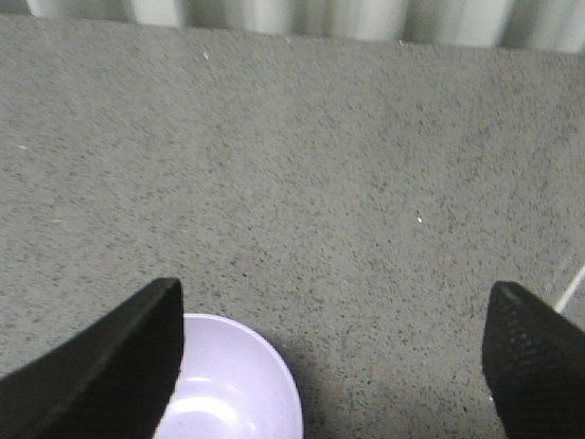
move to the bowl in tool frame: Left: 0.061 metres, down: 0.169 metres, forward: 0.150 metres
